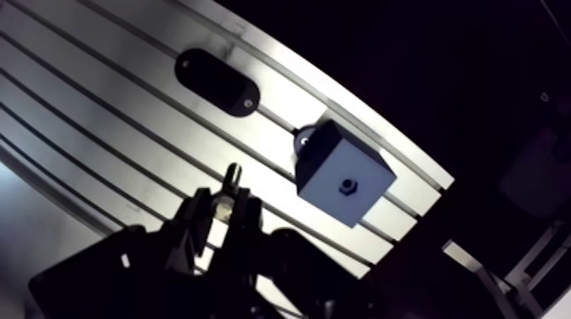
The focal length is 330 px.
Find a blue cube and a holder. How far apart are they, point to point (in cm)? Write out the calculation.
Blue cube: pixel (344, 174), depth: about 31.5 cm
Holder: pixel (217, 80), depth: about 33.6 cm
Difference across the image: about 16.4 cm
Depth difference = 33.6 - 31.5 = 2.1 cm
Distance = sqrt(difference across the image^2 + depth difference^2) = sqrt(16.4^2 + 2.1^2) = 16.5 cm
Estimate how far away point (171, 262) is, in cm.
10.7
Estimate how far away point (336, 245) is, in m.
0.445
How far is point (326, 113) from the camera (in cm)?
36.2
